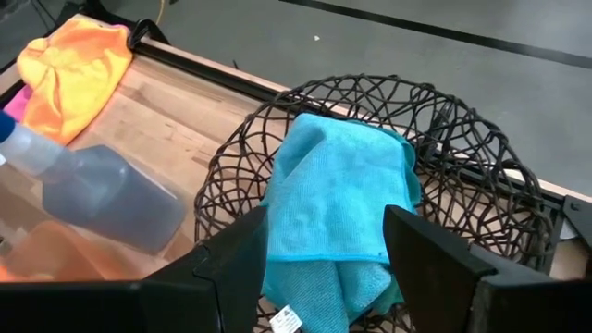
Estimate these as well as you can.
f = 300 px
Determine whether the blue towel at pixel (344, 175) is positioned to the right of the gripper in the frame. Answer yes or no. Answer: yes
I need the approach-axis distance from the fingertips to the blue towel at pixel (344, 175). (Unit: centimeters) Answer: 16.8 centimeters
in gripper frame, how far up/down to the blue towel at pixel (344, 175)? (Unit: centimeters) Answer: down: 5.1 centimeters
